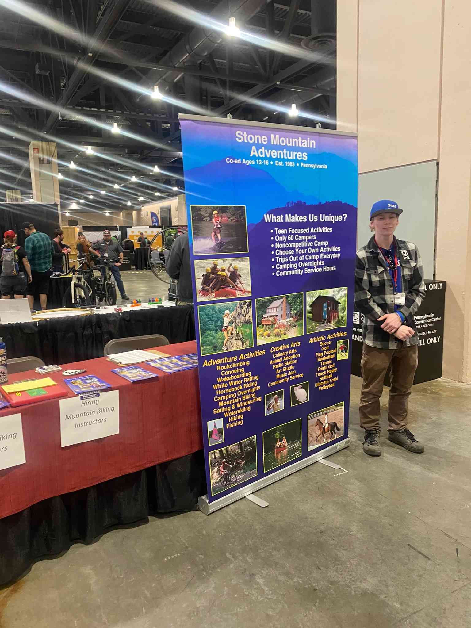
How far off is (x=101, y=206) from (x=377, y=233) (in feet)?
105

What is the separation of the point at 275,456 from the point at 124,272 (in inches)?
633

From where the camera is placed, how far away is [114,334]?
11.8 ft

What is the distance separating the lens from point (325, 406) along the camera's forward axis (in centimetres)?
263

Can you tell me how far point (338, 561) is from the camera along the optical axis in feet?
5.85

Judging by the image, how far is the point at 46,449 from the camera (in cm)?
173

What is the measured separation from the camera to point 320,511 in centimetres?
213

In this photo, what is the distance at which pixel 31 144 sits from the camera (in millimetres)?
12094

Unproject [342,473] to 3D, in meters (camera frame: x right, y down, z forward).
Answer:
(0.62, 0.93, 2.49)

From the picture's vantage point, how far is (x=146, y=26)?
7074 mm

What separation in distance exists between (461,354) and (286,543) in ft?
9.39

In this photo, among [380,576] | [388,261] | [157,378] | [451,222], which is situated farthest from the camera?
[451,222]

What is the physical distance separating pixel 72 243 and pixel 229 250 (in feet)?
54.7

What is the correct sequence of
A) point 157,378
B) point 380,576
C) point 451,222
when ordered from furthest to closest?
point 451,222 > point 157,378 > point 380,576

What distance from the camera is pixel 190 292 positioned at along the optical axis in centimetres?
402

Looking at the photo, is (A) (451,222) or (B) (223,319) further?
(A) (451,222)

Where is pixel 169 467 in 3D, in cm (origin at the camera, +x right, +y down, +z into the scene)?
(-33, 76, 212)

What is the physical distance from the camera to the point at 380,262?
263 centimetres

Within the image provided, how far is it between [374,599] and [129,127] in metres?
13.2

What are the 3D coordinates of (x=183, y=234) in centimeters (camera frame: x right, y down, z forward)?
(-47, -72, 384)

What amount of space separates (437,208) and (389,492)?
2869mm

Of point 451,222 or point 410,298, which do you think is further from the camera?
point 451,222

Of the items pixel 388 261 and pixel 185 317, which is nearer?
pixel 388 261
